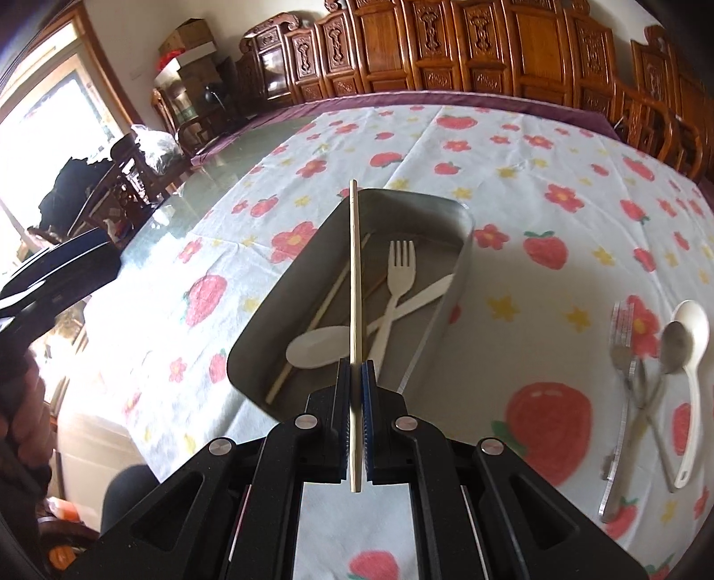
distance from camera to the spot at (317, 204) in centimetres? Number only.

35.2

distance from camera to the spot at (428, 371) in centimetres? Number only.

19.0

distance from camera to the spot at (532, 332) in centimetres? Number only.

18.4

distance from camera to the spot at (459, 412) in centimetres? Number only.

17.0

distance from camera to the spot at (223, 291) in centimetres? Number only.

30.6

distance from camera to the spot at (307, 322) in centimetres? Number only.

24.2

